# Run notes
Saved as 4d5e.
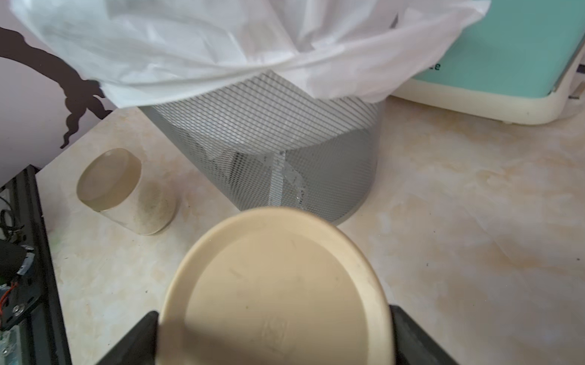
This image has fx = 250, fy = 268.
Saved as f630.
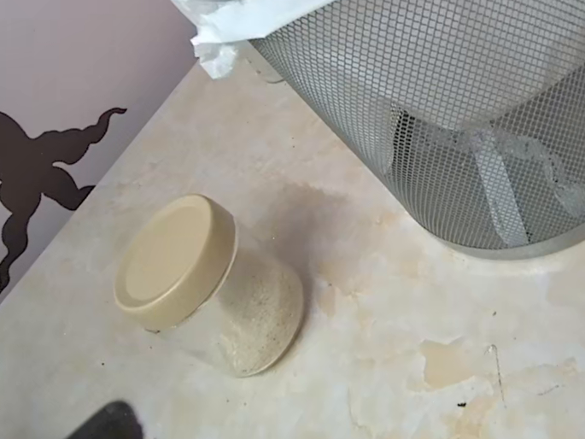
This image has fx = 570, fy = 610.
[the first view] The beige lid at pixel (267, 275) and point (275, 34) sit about 9.1 centimetres from each other.
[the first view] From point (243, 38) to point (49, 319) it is 49.1 centimetres.
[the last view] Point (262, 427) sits 44.4 centimetres from the camera.
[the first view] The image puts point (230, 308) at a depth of 8.6 centimetres.
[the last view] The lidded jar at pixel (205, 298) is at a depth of 39.9 centimetres.
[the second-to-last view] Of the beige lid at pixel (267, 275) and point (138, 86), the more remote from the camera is point (138, 86).
